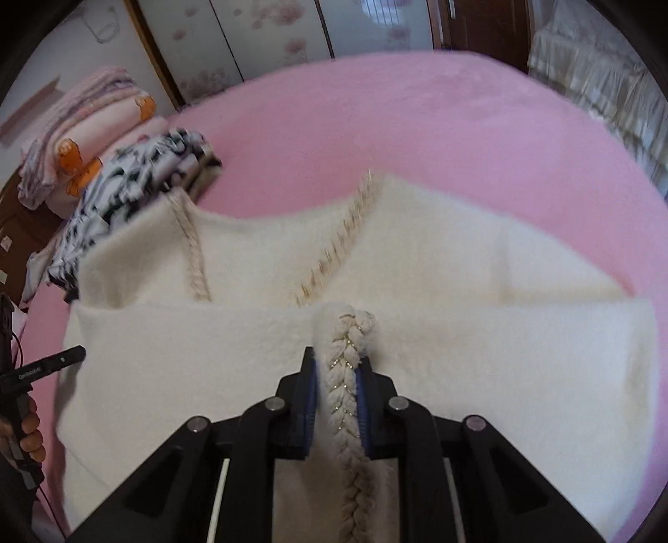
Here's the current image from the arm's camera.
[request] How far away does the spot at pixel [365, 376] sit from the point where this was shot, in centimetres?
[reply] 9.4 cm
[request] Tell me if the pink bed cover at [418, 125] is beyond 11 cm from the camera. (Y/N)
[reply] Y
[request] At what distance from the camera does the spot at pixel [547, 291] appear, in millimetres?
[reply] 119 mm
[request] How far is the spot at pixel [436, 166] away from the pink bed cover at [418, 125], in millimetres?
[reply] 103 mm
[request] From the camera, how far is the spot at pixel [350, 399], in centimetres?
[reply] 9.5 cm
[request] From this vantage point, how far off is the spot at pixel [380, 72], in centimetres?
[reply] 49.7 cm
